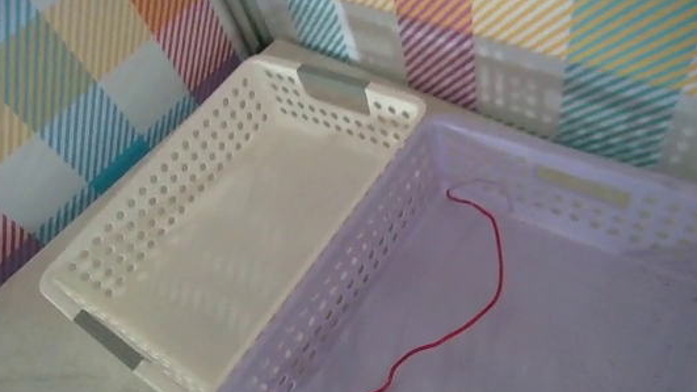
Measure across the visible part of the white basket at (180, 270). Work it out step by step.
Actual size ≈ 29.3 cm
Opposite edges: (114, 351), (331, 73)
Apparent size = √((331 - 114)² + (351 - 73)²) = 353 px
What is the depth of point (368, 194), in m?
0.38
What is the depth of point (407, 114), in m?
0.43
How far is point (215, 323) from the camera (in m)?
0.45
